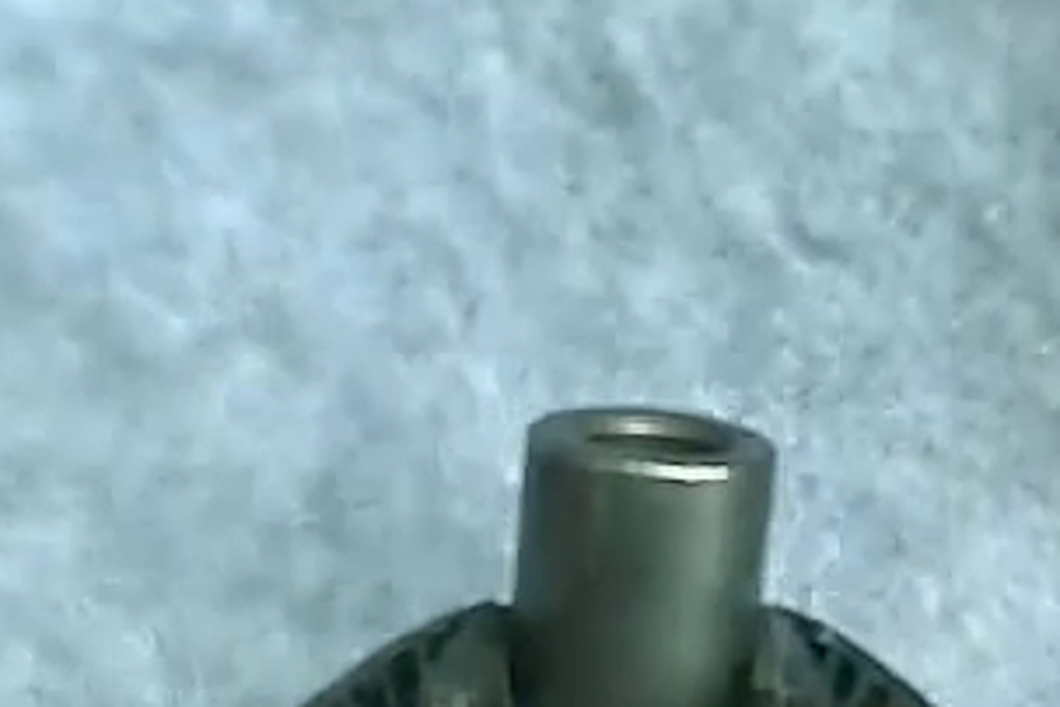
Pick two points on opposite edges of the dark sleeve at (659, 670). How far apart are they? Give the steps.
Physical size ≈ 1.7 cm
Endpoints: (514, 659), (747, 678)
Size in the image = √((747 − 514)² + (678 − 659)²) = 234 px
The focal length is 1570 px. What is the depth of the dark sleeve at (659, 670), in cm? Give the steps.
Distance = focal length × physical size ÷ size in the image = 1570 × 1.7 ÷ 234 = 11.4 cm
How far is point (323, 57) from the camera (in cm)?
14.3
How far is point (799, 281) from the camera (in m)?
0.146
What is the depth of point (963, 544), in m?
0.151
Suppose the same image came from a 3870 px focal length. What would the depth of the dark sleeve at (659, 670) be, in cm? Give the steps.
Distance = focal length × physical size ÷ size in the image = 3870 × 1.7 ÷ 234 = 28.1 cm
